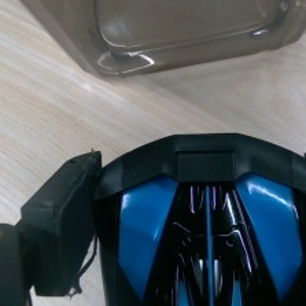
Q1. How far is the black-and-blue toy car at pixel (207, 227) from me, looking through this camera (cm)? Tell me briefly.
A1. Looks like 7.5cm.

Q2. Between the spot at pixel (133, 96) and the spot at pixel (92, 162), which is nearer the lens? Tell me briefly.
A2. The spot at pixel (92, 162), it seems.

Q3. Along the viewing direction, how far away is the spot at pixel (264, 212) (cm)? Tell me briefly.
A3. Roughly 7.3cm from the viewpoint.

Q4. Find the distance between the spot at pixel (198, 228) and the camera. Answer in cm. Tell me briefly.
A4. Around 7.6cm.

Q5. depth from camera for the spot at pixel (188, 128)
Answer in cm. Tell me briefly.
A5. Depth: 14.1cm.

Q6. Tell me how far into the scene the spot at pixel (202, 7) sits, measured from the camera. Answer in cm. Answer in a sentence.
A6. The depth is 16.1cm.

Q7. 20cm — is the spot at pixel (222, 22) closer than that to the camera? (yes/no)
A7. yes

Q8. Quick check: how far is the black-and-blue toy car at pixel (207, 227) from the spot at pixel (222, 22) (cm)? Answer in a sentence.
A8. I get 12.2cm.

